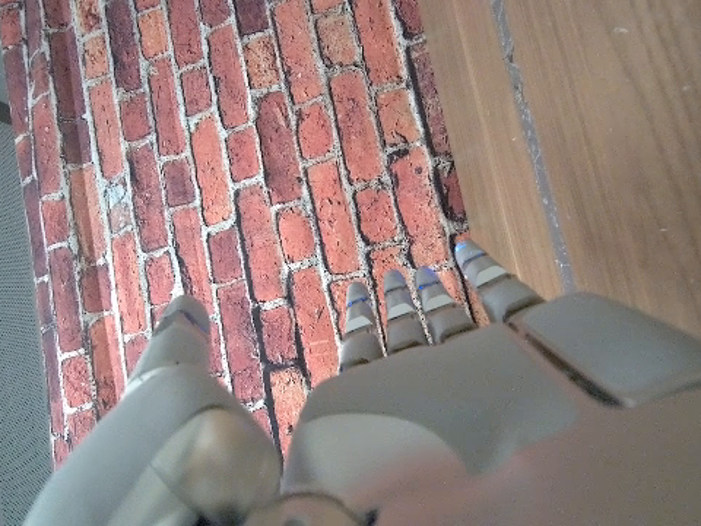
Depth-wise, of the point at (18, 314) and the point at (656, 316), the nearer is the point at (656, 316).
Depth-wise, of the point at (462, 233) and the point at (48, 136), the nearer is the point at (462, 233).
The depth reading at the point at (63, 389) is 58.0 cm.
